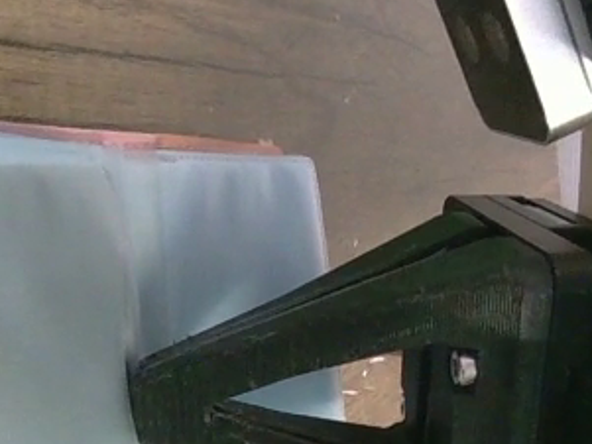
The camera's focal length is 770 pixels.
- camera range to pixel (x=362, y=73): 28.9 centimetres
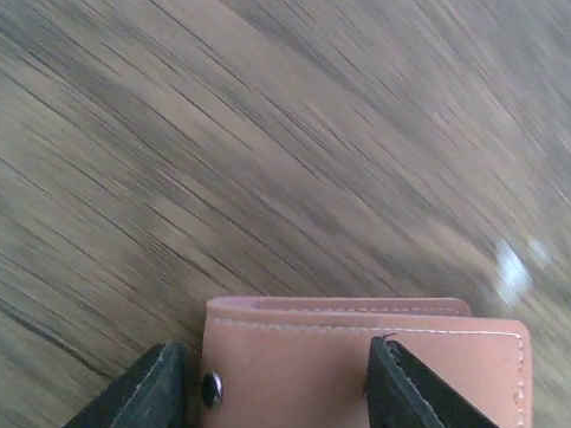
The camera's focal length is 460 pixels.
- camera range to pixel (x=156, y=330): 9.7 centimetres
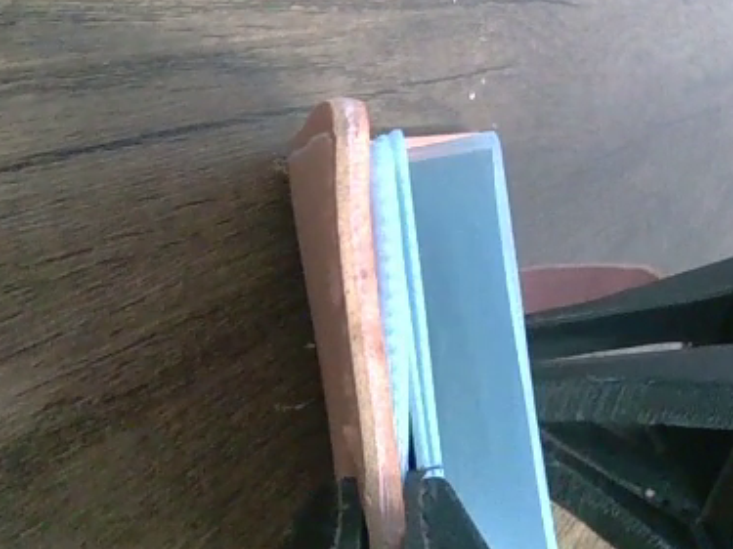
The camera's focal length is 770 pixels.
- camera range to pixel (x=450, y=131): 20.6 centimetres
